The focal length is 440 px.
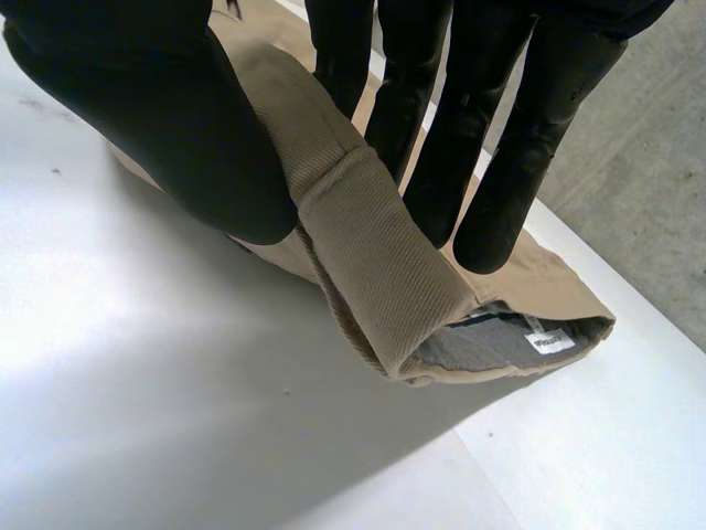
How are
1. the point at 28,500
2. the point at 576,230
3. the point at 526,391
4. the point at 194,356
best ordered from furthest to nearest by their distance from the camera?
the point at 576,230, the point at 526,391, the point at 194,356, the point at 28,500

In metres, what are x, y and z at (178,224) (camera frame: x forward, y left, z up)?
(0.218, 0.086, 0.018)

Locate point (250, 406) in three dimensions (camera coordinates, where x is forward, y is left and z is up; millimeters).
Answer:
(166, 38, -56)

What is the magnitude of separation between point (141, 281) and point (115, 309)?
0.02 metres

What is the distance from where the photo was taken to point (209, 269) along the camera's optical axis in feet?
0.68

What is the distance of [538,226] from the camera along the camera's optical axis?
0.60 m

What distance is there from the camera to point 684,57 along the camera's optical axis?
572 mm

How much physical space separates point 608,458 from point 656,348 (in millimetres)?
277

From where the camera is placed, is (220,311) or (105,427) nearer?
(105,427)

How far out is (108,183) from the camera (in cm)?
21.4

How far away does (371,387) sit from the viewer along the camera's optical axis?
203mm

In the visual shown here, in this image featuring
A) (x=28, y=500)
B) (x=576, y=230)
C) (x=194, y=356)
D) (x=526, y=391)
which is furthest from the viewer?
(x=576, y=230)

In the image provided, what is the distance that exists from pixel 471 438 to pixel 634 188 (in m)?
0.57

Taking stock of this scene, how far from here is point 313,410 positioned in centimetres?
17.9

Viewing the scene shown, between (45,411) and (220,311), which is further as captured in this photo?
(220,311)

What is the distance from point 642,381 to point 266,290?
351 millimetres

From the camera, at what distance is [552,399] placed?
0.28 meters

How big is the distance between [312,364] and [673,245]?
611 millimetres

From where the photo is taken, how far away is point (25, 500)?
118mm

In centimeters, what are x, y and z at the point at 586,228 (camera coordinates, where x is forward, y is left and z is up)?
(66.5, -36.5, 5.1)

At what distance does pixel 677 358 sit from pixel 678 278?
0.501 ft

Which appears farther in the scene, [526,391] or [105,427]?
[526,391]

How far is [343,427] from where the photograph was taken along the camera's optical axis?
180 millimetres
